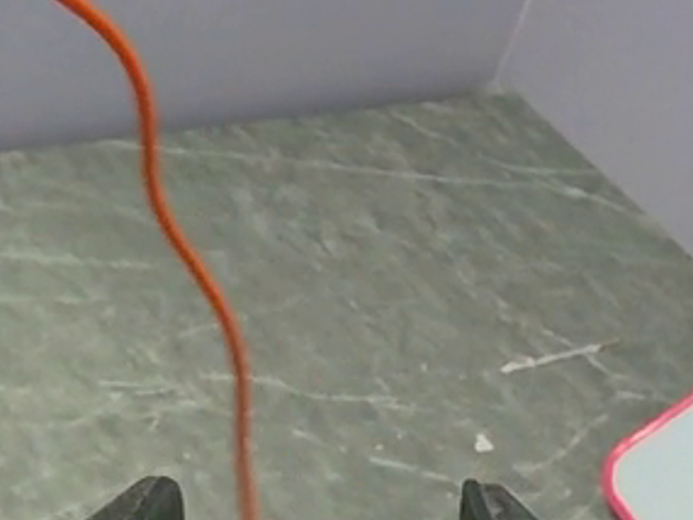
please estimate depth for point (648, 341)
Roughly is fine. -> 69 centimeters
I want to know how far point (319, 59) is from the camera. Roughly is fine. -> 82 centimeters
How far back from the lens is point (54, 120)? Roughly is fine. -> 73 centimeters
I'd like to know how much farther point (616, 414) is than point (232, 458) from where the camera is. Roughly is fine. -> 9 centimeters
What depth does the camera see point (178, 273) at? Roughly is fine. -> 64 centimeters
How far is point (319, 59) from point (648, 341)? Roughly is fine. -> 33 centimeters
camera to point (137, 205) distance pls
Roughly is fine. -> 68 centimeters
